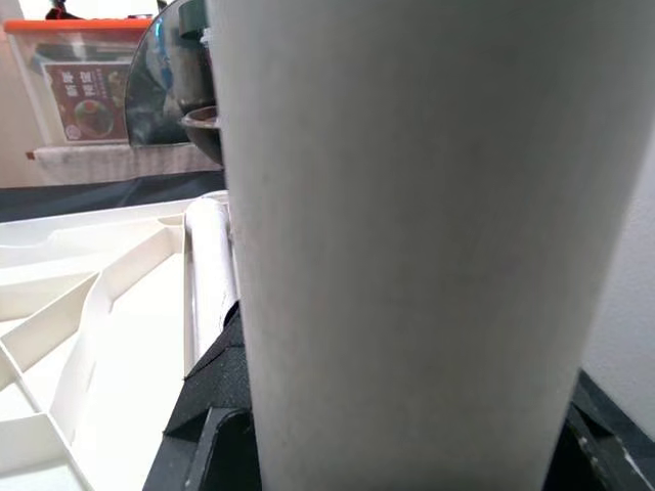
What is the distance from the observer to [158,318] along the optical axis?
1.044ft

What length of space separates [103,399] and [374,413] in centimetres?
24.8

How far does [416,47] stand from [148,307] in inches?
13.30

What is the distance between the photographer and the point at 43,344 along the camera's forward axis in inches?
11.48

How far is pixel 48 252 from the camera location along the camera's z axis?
16.25 inches

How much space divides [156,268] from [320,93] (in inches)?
15.31

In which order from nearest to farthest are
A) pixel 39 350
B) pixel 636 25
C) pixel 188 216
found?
1. pixel 636 25
2. pixel 39 350
3. pixel 188 216

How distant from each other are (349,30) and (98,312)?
13.21 inches

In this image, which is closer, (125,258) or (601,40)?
(601,40)

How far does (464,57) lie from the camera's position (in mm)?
39

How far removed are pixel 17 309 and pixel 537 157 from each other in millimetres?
372

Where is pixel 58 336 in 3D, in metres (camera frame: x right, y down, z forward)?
(-0.194, 0.068, 0.301)

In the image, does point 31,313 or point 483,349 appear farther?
point 31,313

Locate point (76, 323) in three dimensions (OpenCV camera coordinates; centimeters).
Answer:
(-18.8, 6.1, 31.2)

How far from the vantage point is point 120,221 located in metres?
0.440

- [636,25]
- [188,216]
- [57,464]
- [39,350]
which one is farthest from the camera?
[188,216]

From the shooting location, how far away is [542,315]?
0.161 ft

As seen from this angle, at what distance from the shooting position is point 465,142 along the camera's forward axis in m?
0.041

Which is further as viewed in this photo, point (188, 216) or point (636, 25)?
point (188, 216)

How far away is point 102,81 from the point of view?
3.292ft

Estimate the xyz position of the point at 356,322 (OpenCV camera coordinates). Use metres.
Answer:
(0.004, 0.010, 0.050)

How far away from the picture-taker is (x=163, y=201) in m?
0.581
